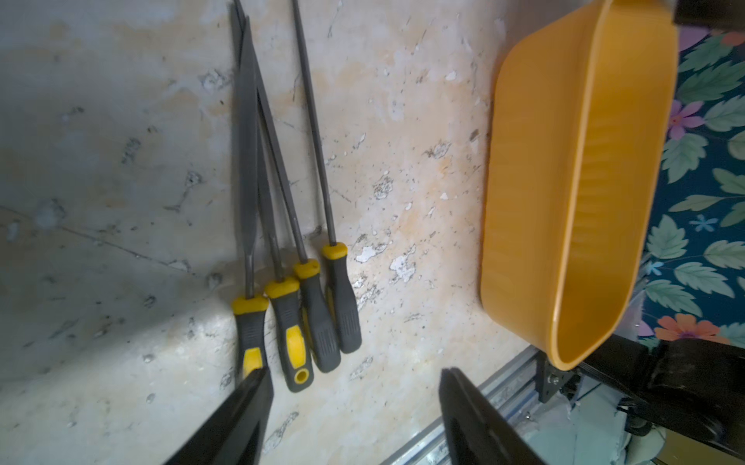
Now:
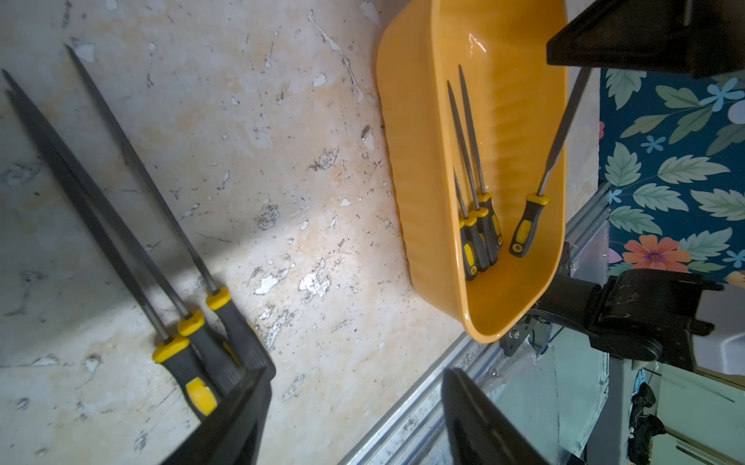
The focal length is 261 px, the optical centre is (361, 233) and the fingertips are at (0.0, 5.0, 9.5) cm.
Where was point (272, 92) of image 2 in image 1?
[414, 73]
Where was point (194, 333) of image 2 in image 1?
[310, 278]
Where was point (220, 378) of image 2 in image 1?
[318, 332]
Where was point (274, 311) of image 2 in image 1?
[365, 283]
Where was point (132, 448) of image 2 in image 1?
[218, 382]
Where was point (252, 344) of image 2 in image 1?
[351, 307]
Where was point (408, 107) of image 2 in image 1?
[534, 117]
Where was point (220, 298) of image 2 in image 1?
[337, 250]
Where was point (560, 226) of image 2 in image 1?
[631, 275]
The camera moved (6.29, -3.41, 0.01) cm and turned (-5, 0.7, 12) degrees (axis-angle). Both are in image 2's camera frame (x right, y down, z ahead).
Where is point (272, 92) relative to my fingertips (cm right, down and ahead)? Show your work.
Same point in image 1: (414, 73)
Lens distortion: small
With the camera's turn undone = (414, 73) rotated by (5, -0.7, -12) degrees = (375, 32)
Parallax in x = 375 - 272 = 103 px
Pixels from centre = 375 - 361 = 14 px
Depth = (focal length * move right - pixels from centre * move ahead) / parallax = (261 * 6.29 - 14 * 0.01) / 103 = (1641.69 - 0.14) / 103 = 1641.55 / 103 = 15.9 cm
Right of the camera ≈ -5.4 cm
Down from the camera ≈ -8.1 cm
From the fingertips = (right, down, depth) - fingertips = (-5.4, -8.1, 15.9) - (0.0, 5.0, 9.5) = (-5.4, -13.1, 6.4) cm
Between the fingers? no
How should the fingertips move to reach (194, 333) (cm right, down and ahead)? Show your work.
Same point in image 1: (310, 278)
Lens distortion: small
With the camera's turn undone = (310, 278) rotated by (5, -0.7, -12) degrees = (315, 265)
Parallax in x = 315 - 194 = 121 px
Pixels from centre = 315 - 361 = -46 px
Depth = (focal length * move right - pixels from centre * move ahead) / parallax = (261 * 6.29 - (-46) * 0.01) / 121 = (1641.69 - (-0.46)) / 121 = 1642.15 / 121 = 13.6 cm
Right of the camera ≈ -8.7 cm
Down from the camera ≈ 4.9 cm
From the fingertips = (right, down, depth) - fingertips = (-8.7, 4.9, 13.6) - (0.0, 5.0, 9.5) = (-8.7, -0.1, 4.1) cm
Between the fingers? no
